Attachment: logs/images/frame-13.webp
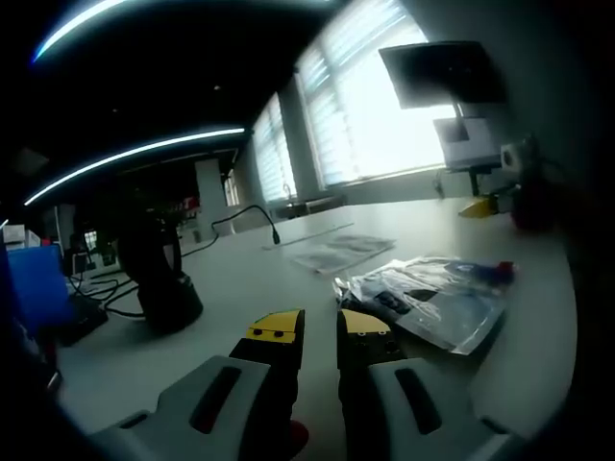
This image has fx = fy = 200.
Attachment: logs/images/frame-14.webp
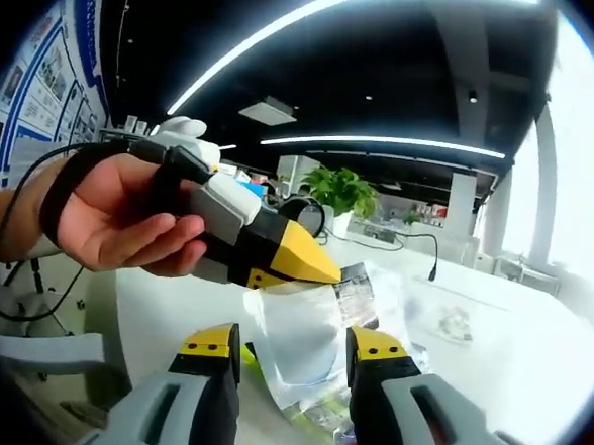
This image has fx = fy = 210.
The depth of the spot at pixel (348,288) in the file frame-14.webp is 5.2 inches.
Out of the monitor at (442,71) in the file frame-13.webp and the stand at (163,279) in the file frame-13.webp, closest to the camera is the stand.
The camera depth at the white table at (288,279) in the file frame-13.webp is 12.8 inches.
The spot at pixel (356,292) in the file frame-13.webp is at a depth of 7.4 inches.
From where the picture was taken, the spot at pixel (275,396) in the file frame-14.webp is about 3.9 inches away.
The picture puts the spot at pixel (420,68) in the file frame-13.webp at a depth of 25.2 inches.
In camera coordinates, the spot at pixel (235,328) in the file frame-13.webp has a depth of 7.5 inches.
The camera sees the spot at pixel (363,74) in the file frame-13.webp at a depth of 53.5 inches.
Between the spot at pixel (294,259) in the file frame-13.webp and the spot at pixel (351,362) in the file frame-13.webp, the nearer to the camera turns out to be the spot at pixel (351,362) in the file frame-13.webp.
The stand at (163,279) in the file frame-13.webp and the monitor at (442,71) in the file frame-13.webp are 46.0 inches apart.
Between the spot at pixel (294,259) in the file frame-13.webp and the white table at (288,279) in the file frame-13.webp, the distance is 4.7 inches.
